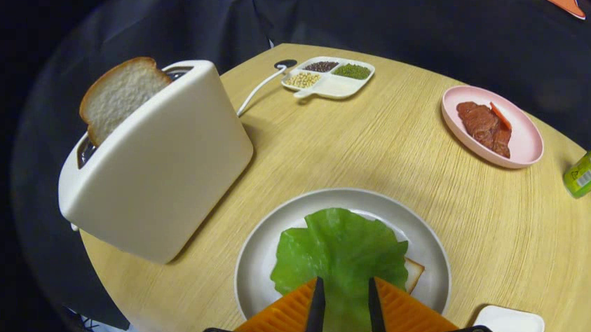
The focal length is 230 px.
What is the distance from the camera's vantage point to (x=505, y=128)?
0.260 metres

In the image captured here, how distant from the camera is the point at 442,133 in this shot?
301mm

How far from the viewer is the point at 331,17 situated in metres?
0.633

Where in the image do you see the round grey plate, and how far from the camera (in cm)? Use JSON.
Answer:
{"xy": [257, 257], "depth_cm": 21.5}

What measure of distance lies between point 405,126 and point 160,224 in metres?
0.362

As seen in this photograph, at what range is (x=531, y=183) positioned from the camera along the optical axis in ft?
0.688

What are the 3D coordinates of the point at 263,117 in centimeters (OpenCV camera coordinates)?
(-5.7, -9.6, 38.9)

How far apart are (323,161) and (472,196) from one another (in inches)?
8.06

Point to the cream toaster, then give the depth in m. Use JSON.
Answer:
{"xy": [162, 159], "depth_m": 0.188}

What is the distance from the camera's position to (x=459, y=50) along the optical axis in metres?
0.390

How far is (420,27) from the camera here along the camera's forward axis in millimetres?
424

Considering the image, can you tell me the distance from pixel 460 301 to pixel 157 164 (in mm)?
338

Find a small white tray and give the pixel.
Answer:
(513, 328)

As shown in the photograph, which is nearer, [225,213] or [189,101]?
[189,101]

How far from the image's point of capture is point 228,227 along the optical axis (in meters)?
0.264

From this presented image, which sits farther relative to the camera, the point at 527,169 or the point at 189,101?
the point at 527,169

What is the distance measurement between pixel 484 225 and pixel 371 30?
2.196ft

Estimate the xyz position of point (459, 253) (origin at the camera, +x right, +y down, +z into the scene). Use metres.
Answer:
(0.175, 0.109, 0.186)

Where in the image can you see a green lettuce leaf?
[341,253]

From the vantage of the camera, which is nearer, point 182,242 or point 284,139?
point 182,242

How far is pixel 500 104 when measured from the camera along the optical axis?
0.309 m

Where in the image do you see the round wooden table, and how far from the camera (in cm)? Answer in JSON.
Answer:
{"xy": [383, 145], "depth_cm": 30.5}
